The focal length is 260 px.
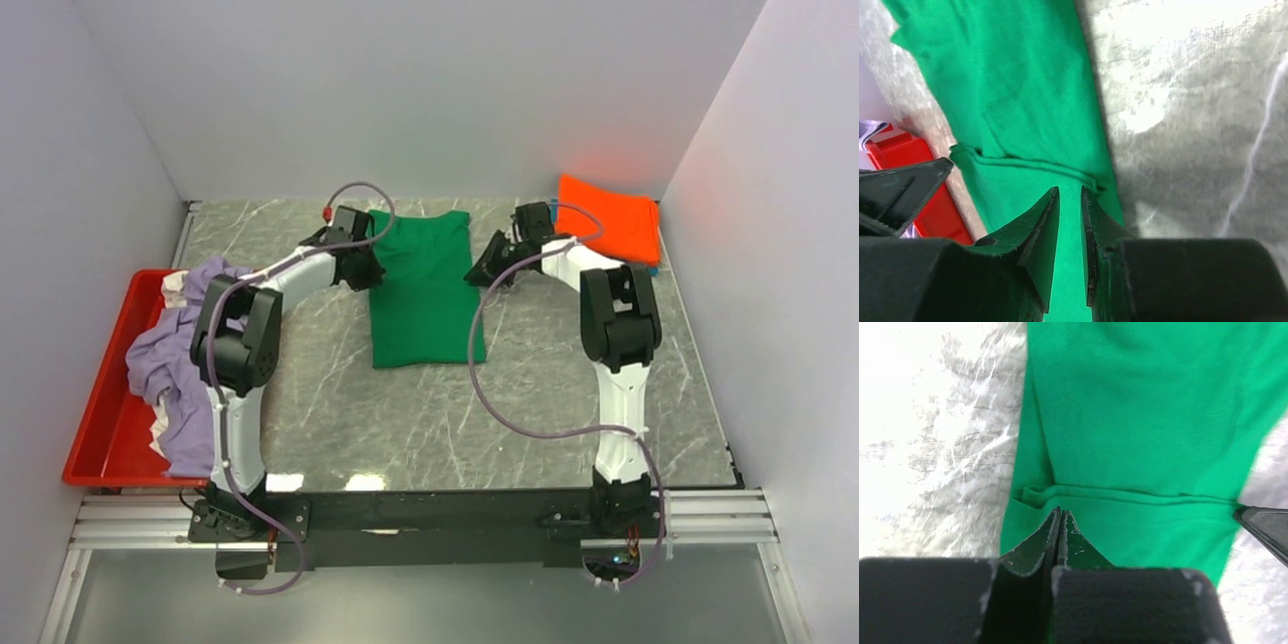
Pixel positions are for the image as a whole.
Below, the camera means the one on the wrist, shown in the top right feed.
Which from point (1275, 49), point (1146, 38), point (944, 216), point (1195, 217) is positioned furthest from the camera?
point (944, 216)

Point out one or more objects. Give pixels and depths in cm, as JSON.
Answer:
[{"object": "green cloth", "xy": [1013, 87], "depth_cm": 14.8}]

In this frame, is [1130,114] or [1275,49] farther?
[1130,114]

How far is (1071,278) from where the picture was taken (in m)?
0.223

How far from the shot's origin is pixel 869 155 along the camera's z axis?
1.351 feet

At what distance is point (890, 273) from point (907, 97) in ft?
1.559

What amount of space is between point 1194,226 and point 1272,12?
0.285ft

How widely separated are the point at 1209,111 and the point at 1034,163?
0.119 metres

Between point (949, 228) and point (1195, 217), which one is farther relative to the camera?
point (949, 228)

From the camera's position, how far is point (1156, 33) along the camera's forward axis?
94mm

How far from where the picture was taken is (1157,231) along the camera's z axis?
140mm

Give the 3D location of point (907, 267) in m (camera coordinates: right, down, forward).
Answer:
(-0.021, 0.013, 0.032)

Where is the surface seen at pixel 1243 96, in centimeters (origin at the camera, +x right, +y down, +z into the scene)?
(5.3, -2.0, 8.4)

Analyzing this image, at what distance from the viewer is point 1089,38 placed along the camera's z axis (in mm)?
116

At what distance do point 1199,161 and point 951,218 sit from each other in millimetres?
523

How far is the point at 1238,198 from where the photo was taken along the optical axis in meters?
0.100

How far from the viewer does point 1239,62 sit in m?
0.080

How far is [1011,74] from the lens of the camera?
0.143 meters
